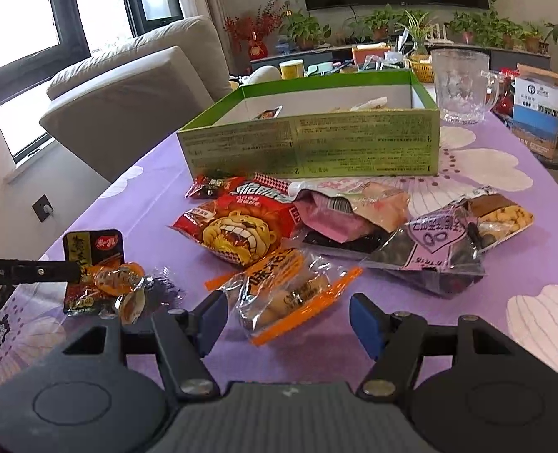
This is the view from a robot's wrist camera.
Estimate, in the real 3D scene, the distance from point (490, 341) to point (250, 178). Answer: 30.1 cm
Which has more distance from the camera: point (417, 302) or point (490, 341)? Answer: Point (417, 302)
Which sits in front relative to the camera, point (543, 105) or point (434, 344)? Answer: Point (434, 344)
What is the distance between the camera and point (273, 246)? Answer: 23.1 cm
